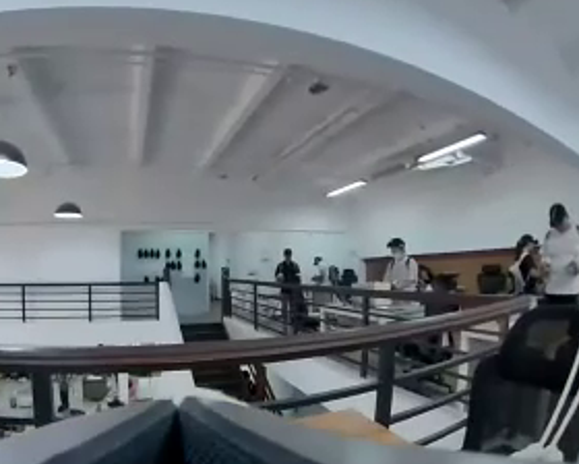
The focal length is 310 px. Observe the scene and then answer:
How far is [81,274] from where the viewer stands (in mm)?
5499

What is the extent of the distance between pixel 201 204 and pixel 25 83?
14.850 feet

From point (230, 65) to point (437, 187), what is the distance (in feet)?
14.72

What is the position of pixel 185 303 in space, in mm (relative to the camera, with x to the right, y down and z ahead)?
(-2302, 1634, 6699)

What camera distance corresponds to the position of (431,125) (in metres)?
5.25

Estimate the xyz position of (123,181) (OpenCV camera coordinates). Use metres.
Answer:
(-3.468, -1.157, 5.985)

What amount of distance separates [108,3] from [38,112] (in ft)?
12.36

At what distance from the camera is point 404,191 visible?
267.34 inches

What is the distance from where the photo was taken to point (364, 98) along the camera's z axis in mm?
4411

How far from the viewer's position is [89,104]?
11.867ft

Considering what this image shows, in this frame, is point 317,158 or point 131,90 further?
point 317,158

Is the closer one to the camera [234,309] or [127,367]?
[127,367]

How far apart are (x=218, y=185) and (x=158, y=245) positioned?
6.447 feet

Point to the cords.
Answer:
(573, 382)

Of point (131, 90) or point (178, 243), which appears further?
point (178, 243)

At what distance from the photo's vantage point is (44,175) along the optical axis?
16.441 ft

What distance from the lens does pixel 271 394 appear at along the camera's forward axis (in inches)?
194.40

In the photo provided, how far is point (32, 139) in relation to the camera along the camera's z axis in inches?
151.70
